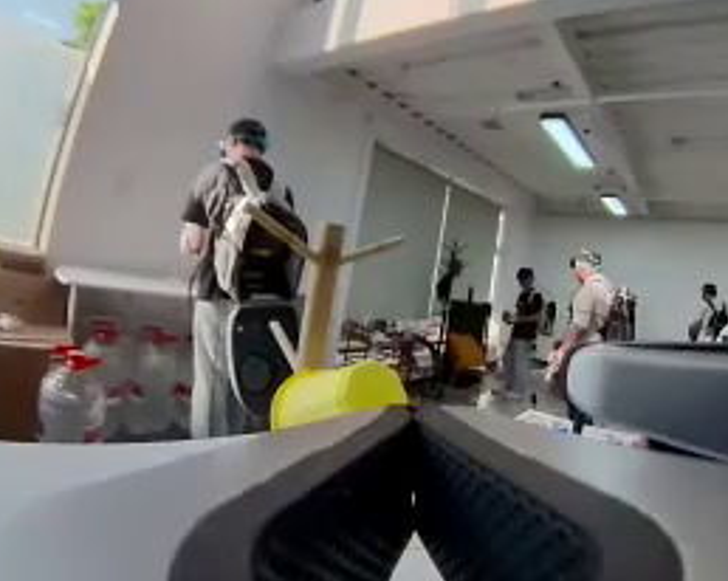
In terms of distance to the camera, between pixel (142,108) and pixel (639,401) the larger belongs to pixel (142,108).
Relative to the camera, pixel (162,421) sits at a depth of 7.3 feet.
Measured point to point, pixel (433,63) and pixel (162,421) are 9.8 feet apart.
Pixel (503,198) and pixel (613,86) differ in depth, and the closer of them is pixel (613,86).
